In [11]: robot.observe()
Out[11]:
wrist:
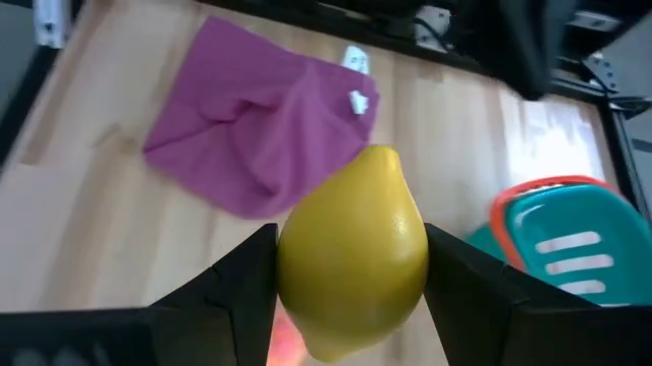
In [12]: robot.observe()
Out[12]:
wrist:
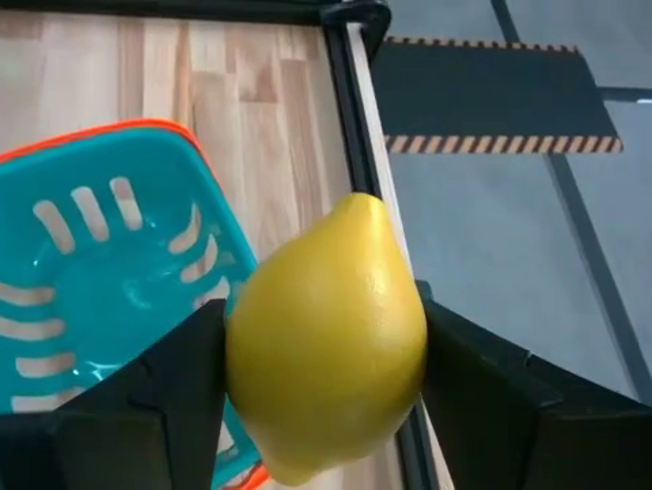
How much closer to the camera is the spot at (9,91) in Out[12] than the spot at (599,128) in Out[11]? 14.0 cm.
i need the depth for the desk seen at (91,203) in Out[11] 29.9 cm.
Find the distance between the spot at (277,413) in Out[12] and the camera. 8.7 cm.
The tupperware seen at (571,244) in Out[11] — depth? 38.2 cm.
